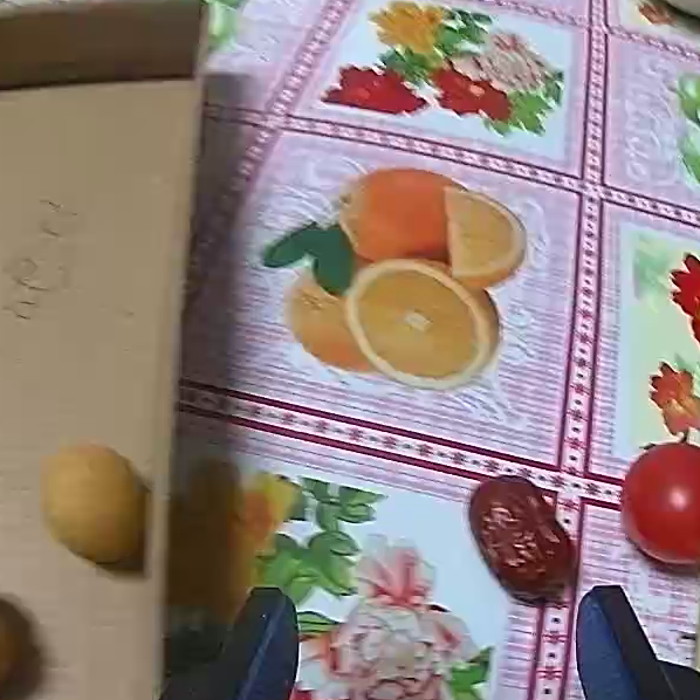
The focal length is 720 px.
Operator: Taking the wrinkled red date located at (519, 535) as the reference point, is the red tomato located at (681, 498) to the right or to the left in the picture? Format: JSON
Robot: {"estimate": "right"}
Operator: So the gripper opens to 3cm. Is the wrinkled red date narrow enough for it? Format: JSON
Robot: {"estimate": true}
